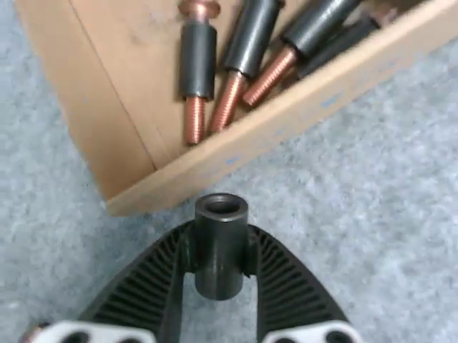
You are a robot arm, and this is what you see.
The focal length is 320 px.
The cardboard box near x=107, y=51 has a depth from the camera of 18.3 cm.
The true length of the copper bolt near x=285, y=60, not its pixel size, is 3.1 cm.
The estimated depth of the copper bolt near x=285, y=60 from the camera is 14.3 cm.
